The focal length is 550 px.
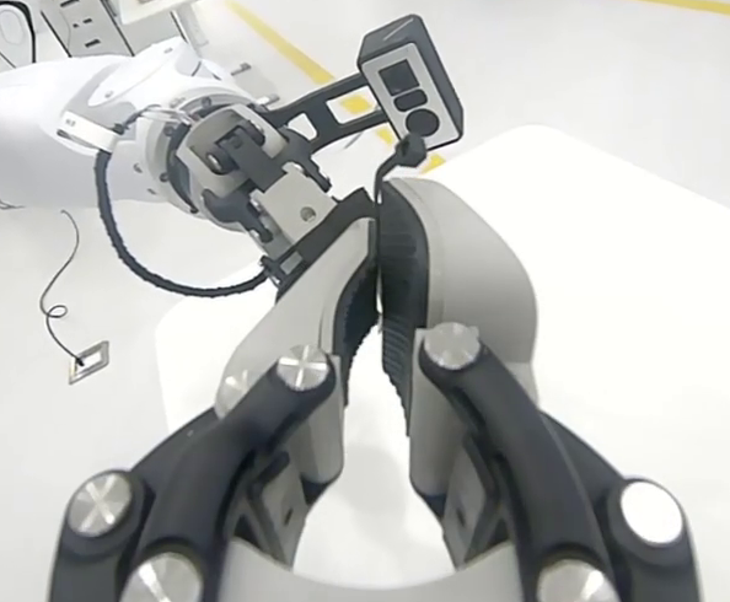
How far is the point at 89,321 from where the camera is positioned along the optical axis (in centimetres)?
190.3

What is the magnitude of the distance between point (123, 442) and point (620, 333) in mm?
1378

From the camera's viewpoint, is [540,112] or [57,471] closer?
[57,471]

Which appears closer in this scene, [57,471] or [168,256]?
[57,471]

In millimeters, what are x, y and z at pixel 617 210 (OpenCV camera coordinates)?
(281, -105, 592)

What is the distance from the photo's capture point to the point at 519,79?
2160 millimetres

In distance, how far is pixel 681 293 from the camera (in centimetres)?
50.1

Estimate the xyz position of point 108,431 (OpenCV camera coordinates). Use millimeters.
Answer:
(-687, 331, 1560)

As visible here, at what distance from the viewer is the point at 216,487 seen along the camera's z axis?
73 mm

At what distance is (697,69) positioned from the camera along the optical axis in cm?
184.1

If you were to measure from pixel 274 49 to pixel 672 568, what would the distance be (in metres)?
3.618

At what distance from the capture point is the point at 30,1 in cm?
232.6

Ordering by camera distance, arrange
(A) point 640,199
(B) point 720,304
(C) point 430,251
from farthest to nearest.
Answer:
(A) point 640,199, (B) point 720,304, (C) point 430,251

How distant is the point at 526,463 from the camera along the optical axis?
7.5 centimetres

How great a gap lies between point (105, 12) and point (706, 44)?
2.841 meters

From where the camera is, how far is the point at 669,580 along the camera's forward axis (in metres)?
0.068

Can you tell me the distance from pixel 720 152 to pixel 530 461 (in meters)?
1.858
